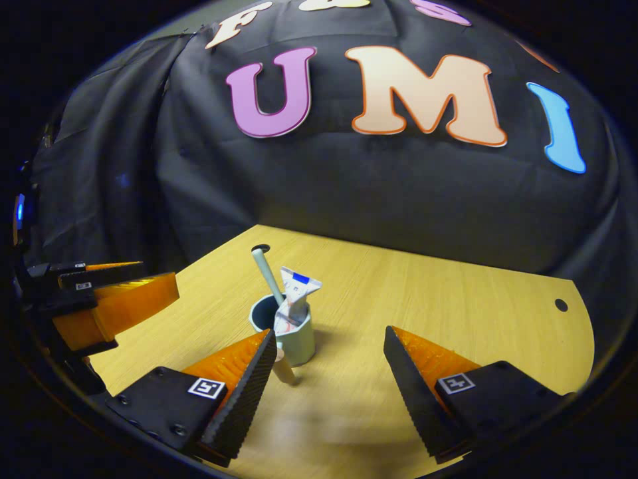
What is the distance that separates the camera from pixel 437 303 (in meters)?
0.416

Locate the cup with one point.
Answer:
(295, 340)

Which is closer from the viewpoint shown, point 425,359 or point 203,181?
point 425,359

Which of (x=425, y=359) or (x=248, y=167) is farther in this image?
(x=248, y=167)

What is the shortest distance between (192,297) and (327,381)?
0.437 m

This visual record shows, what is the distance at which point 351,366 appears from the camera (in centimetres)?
30.6

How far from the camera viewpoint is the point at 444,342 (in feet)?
1.030

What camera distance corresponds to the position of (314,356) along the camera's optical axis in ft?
1.096

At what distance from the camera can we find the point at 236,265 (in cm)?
63.3

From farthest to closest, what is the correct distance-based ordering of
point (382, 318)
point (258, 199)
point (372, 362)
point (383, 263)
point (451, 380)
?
1. point (258, 199)
2. point (383, 263)
3. point (382, 318)
4. point (372, 362)
5. point (451, 380)

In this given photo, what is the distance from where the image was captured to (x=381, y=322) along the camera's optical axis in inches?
15.49

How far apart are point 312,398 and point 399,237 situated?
1.664 feet

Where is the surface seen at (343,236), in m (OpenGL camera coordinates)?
(0.078, 0.011, -0.666)

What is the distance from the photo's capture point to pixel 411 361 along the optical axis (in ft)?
0.291

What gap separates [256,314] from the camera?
0.920 ft

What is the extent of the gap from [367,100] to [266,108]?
1.009 ft

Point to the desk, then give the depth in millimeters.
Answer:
[434,313], 391 millimeters

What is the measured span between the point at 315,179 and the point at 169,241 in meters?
0.759

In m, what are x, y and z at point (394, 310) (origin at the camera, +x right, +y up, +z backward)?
(0.164, -0.176, -0.421)
